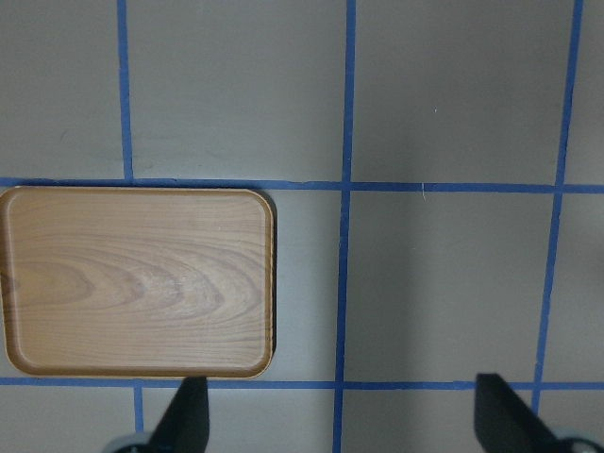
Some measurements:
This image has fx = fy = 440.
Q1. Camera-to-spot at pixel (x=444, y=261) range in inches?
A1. 20.0 in

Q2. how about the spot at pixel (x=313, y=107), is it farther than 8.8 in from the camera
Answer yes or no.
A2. yes

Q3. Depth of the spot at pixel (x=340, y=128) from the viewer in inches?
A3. 19.0 in

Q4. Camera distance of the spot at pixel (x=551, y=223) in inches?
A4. 19.8 in

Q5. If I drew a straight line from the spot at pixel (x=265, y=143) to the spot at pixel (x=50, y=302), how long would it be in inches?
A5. 12.2 in

